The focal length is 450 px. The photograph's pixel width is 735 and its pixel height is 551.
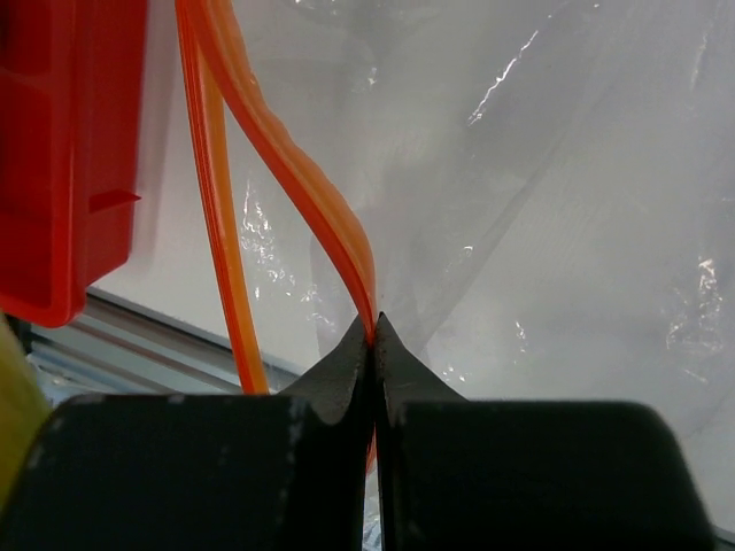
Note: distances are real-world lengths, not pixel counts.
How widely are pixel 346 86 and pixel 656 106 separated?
5.52 inches

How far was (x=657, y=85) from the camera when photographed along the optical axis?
193 mm

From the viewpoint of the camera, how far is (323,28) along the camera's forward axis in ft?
0.70

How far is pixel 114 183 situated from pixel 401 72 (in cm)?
16.8

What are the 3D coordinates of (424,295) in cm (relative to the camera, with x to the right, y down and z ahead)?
(3.1, 1.7, 25.5)

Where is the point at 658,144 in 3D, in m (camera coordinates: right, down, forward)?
(0.129, -0.053, 0.199)

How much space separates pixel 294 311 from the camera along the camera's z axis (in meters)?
0.28

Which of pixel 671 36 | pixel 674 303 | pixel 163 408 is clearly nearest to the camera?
pixel 163 408

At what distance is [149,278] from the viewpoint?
29.8 cm

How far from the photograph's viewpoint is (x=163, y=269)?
0.29 meters

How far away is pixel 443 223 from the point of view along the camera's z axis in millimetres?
235

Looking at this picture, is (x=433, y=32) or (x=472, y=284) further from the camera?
(x=472, y=284)

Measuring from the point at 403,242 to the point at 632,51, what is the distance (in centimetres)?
13.4

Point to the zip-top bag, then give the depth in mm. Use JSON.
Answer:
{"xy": [551, 231], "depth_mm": 223}

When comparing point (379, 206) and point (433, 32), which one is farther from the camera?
point (379, 206)

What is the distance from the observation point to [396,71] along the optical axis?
21.4cm

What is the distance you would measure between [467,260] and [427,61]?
0.10 metres

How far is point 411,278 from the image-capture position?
0.833 feet
